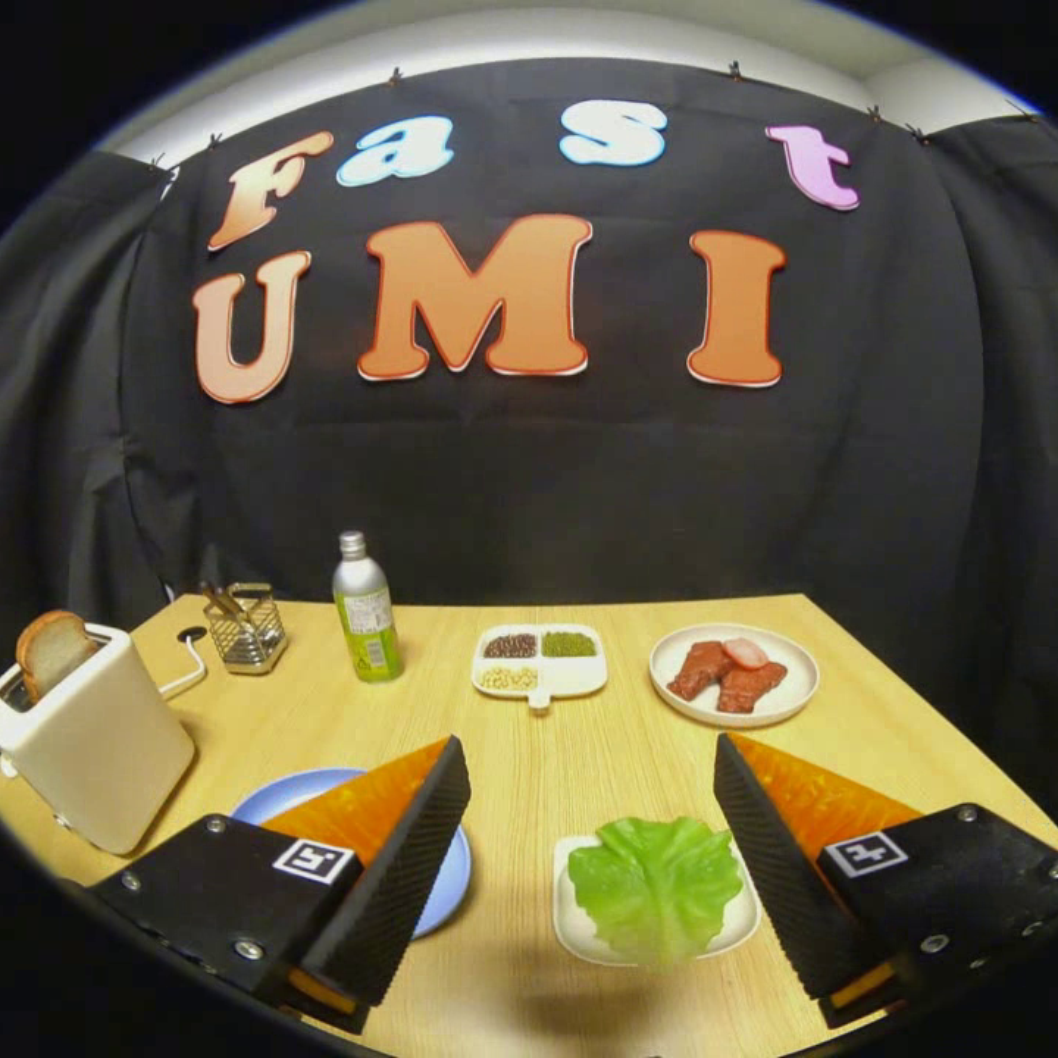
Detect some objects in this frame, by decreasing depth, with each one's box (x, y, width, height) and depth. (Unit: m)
1. orange letter: [686, 231, 100, 157]; 0.664 m
2. orange letter: [192, 251, 120, 153]; 0.654 m
3. orange letter: [359, 215, 233, 166]; 0.604 m
4. red meat piece: [667, 641, 68, 60]; 0.536 m
5. white divided tray: [470, 623, 137, 88]; 0.532 m
6. red meat piece: [717, 663, 71, 51]; 0.490 m
7. metal wire basket: [203, 582, 85, 92]; 0.490 m
8. white round plate: [649, 623, 171, 106]; 0.477 m
9. green white bottle: [332, 530, 69, 152]; 0.473 m
10. blue plate: [232, 767, 240, 171]; 0.247 m
11. green lettuce: [567, 817, 177, 150]; 0.240 m

